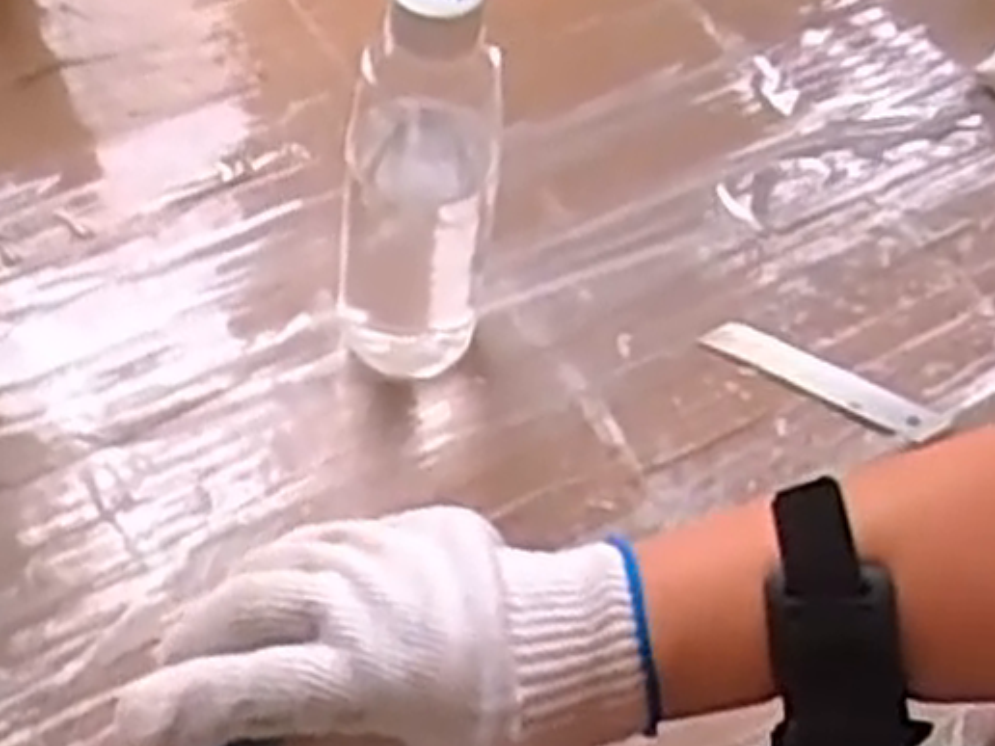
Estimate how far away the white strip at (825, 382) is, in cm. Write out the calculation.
Edges: (712, 330), (936, 434)
True size ≈ 10.3 cm
Apparent size = sqrt((936 - 712)^2 + (434 - 330)^2) = 247 px
Focal length ≈ 1540 px
Depth = focal length * true size / apparent size = 1540 * 10.3 / 247 = 64.2 cm
